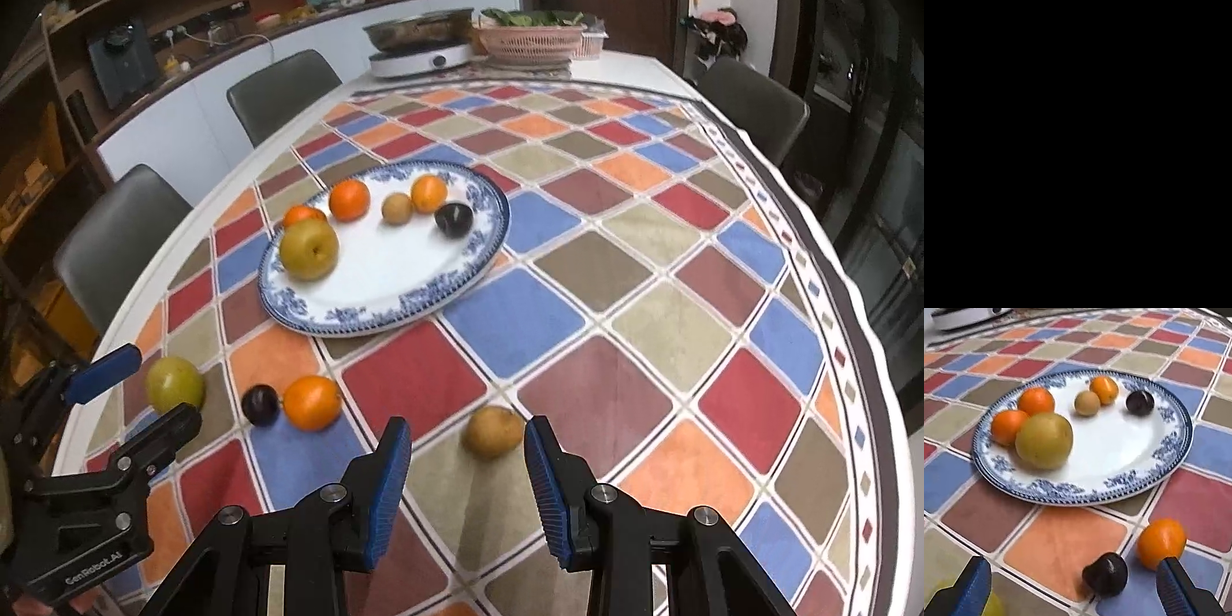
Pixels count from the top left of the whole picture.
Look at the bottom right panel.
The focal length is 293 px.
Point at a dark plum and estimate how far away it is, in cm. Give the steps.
Position in the image: (1139, 401)
Endpoints: (1126, 398), (1154, 407)
Apparent size = √((1154 − 1126)² + (407 − 398)²) = 29 px
Physical size ≈ 3.0 cm
Distance from the camera = focal length × physical size ÷ apparent size = 293 × 3.0 ÷ 29 = 30.3 cm
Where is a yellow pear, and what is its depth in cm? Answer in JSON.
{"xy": [1043, 440], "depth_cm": 22.7}
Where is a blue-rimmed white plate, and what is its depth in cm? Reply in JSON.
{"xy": [1125, 481], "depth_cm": 22.6}
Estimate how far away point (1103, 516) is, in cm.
22.0
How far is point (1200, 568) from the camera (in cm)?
18.0
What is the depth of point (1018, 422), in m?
0.258
